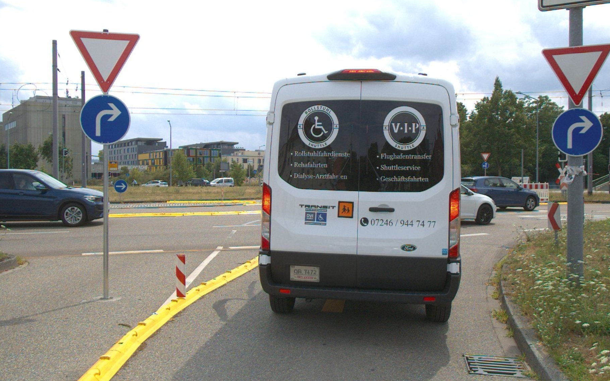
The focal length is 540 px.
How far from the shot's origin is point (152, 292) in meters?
7.01

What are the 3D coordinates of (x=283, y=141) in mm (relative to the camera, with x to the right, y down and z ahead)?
(-206, -455, 5292)

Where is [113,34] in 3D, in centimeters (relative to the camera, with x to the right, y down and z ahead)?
(-238, -186, 675)

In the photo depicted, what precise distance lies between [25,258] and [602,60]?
9930 millimetres

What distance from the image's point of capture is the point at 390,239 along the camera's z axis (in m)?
4.99

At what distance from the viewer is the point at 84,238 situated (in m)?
12.9

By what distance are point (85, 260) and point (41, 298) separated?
3354 millimetres

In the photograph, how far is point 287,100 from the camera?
5294mm

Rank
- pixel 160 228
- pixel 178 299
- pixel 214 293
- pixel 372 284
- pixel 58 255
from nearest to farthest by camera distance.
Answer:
pixel 372 284 → pixel 178 299 → pixel 214 293 → pixel 58 255 → pixel 160 228

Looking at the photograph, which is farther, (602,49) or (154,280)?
(154,280)

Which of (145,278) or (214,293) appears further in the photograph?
(145,278)

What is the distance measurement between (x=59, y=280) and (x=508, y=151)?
58.0m

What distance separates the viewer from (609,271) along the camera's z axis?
746cm

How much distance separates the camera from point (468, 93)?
4.95m

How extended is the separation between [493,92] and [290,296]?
201 ft

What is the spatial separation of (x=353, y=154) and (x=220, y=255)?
5.96 m

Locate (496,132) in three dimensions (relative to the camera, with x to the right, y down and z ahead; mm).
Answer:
(21439, -6159, 60883)

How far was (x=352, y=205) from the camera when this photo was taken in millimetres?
5076

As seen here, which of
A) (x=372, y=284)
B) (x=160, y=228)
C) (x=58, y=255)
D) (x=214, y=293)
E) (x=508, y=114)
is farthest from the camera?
(x=508, y=114)

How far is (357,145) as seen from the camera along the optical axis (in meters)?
5.15

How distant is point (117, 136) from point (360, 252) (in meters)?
3.51

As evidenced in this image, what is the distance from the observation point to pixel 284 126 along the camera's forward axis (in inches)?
209

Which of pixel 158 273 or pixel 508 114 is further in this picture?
pixel 508 114
